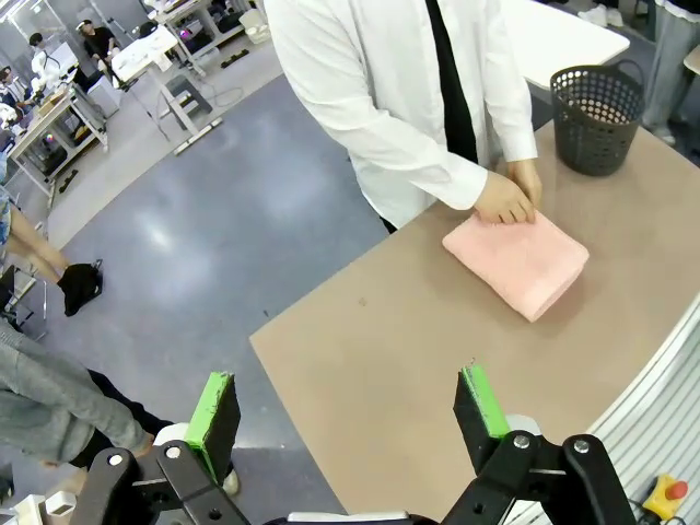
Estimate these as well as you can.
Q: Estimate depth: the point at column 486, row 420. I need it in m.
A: 0.1 metres.
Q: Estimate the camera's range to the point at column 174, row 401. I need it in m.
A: 1.8 metres.
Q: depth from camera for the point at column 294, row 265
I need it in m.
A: 2.1 metres.
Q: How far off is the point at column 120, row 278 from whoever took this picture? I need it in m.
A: 2.4 metres.
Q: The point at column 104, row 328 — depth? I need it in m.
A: 2.3 metres.
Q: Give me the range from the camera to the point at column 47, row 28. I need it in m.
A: 3.4 metres.
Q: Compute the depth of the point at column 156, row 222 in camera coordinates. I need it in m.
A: 2.6 metres.
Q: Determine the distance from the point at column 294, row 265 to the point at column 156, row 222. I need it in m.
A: 1.3 metres.
